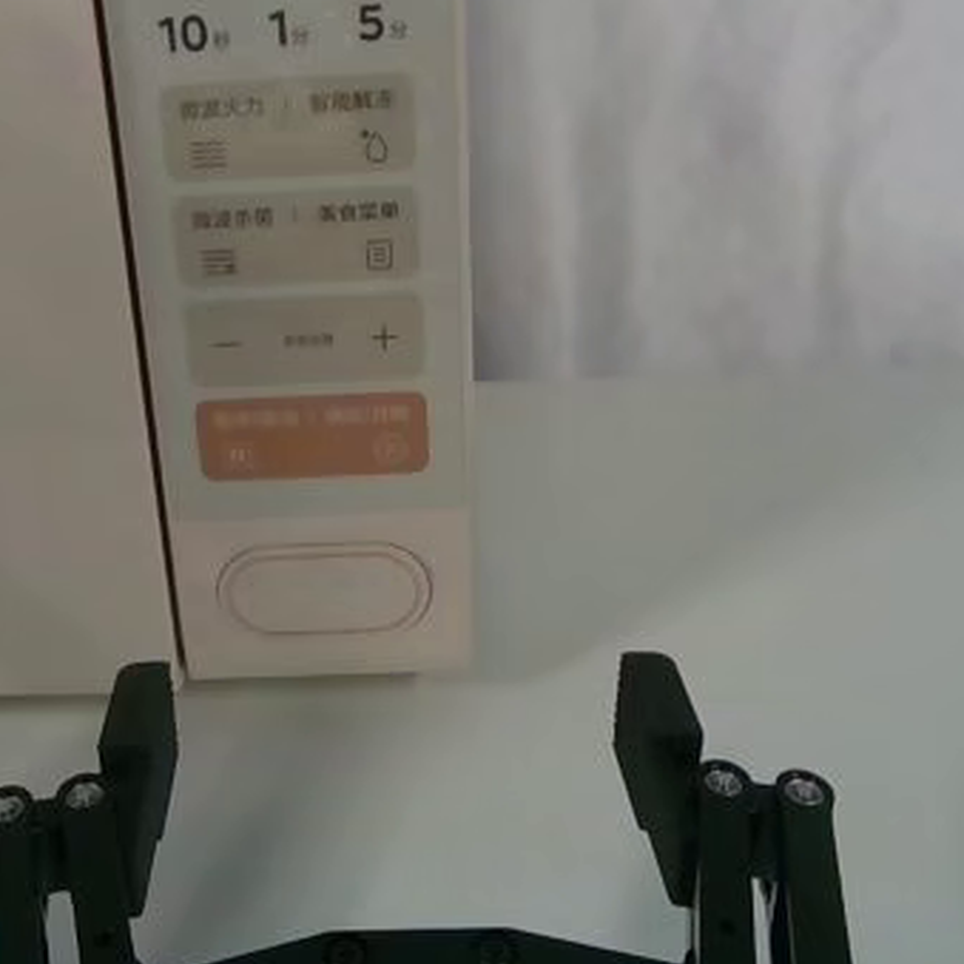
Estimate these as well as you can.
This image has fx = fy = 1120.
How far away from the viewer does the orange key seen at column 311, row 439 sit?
Roughly 29 centimetres.
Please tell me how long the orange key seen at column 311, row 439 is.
It's 6 centimetres long.
